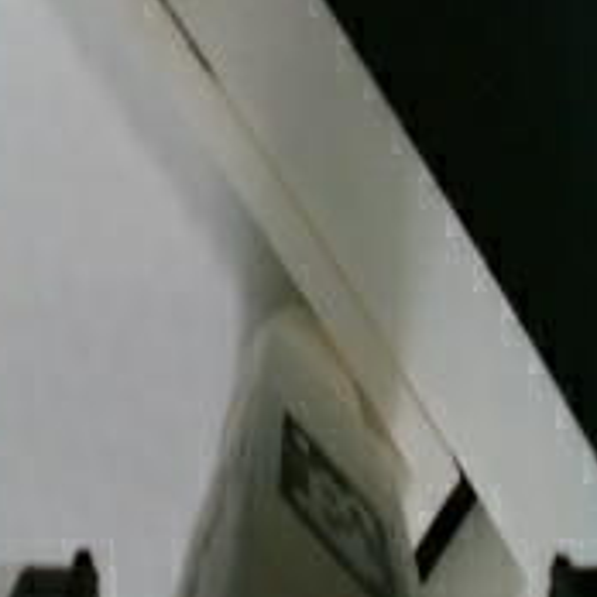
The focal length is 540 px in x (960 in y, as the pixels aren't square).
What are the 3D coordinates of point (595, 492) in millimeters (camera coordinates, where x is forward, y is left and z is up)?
(115, -62, -23)

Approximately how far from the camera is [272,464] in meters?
0.076

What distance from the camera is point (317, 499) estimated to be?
7.8cm

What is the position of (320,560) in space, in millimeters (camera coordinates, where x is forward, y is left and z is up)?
(68, -3, -19)

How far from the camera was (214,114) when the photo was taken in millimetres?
106

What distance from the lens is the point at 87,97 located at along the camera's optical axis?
0.131 metres

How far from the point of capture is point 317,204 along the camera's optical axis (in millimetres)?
108

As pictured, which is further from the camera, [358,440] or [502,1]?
[502,1]

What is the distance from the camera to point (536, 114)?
132 millimetres

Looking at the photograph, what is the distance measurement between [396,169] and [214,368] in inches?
2.25

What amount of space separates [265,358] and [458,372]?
0.040 meters

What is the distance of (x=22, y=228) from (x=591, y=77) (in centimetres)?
14.0

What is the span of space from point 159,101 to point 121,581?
73 mm

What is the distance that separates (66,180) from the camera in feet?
0.437

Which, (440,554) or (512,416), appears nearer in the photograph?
(512,416)

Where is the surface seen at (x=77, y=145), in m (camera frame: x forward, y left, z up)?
(0.132, 0.054, 0.021)

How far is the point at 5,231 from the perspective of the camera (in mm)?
135

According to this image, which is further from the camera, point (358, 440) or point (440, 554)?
point (440, 554)

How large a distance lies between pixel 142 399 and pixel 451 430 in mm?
77

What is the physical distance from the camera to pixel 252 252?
13.5 cm

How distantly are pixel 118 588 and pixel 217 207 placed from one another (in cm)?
6.5
